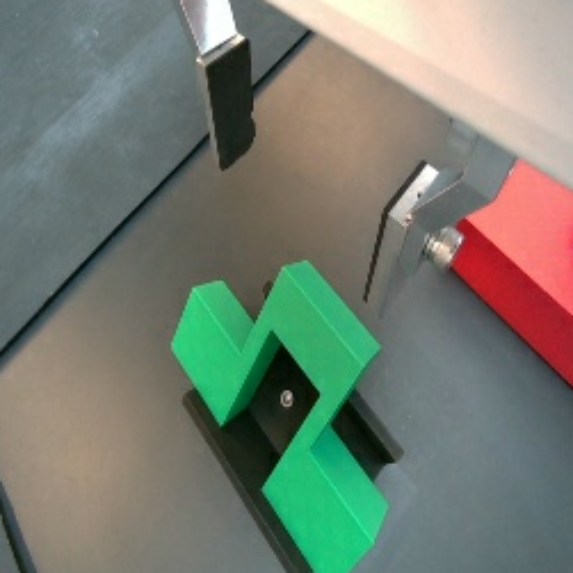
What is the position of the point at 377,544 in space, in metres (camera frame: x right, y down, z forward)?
(0.063, 0.133, 0.243)

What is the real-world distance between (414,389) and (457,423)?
1.36 inches

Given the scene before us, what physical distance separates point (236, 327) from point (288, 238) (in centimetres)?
9.6

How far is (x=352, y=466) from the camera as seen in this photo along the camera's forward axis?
220mm

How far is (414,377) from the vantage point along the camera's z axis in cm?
27.2

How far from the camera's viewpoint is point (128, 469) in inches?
10.63

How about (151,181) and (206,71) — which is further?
(151,181)

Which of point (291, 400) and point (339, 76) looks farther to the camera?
point (339, 76)

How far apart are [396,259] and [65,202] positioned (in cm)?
29.8

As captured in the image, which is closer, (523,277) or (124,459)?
(523,277)

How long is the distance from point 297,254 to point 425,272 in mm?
106

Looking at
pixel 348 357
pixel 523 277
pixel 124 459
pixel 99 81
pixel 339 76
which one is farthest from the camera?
pixel 339 76

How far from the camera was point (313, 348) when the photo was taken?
19.8cm

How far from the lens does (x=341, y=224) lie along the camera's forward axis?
12.31 inches

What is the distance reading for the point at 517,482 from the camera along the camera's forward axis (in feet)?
0.81

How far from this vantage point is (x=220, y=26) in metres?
0.13

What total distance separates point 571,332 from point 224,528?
25.3cm

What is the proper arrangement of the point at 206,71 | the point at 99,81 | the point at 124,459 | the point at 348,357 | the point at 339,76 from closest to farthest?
1. the point at 206,71
2. the point at 348,357
3. the point at 124,459
4. the point at 99,81
5. the point at 339,76

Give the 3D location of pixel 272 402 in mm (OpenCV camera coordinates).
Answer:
(-10, 66, 268)

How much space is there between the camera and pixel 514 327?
0.27 m

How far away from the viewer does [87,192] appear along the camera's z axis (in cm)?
30.9

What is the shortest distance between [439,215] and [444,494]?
0.664ft

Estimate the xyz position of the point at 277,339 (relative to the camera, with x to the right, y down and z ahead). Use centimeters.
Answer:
(-0.6, 2.6, 23.7)
